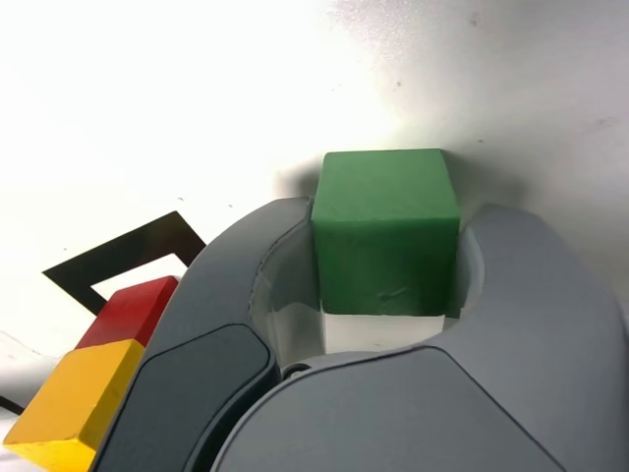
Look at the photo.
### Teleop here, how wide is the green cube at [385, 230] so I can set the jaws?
About 0.038 meters.

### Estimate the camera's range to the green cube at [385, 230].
Around 0.100 meters.

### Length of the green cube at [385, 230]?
around 0.053 meters

